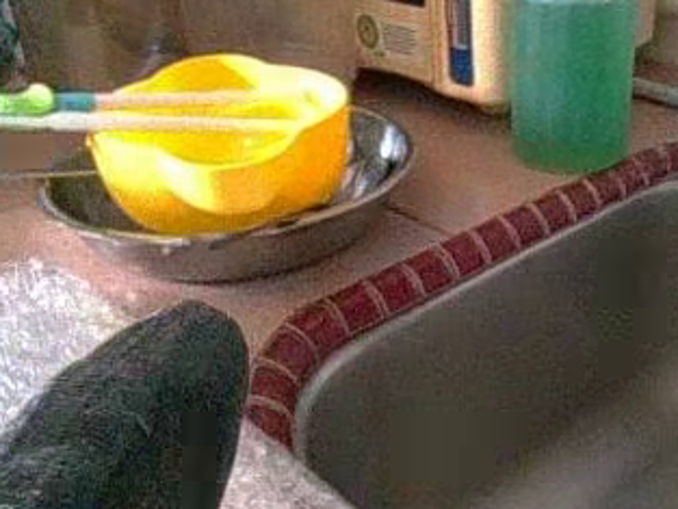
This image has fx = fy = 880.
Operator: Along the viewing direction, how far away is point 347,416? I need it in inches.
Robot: It's roughly 13.3 inches from the lens.
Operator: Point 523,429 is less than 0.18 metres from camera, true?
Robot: no
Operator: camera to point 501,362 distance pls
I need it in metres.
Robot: 0.397 metres or so.
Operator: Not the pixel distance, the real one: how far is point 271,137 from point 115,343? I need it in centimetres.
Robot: It's about 28.0 centimetres.
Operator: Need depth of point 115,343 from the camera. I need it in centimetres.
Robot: Close to 9.1 centimetres.
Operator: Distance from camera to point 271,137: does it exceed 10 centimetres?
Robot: yes
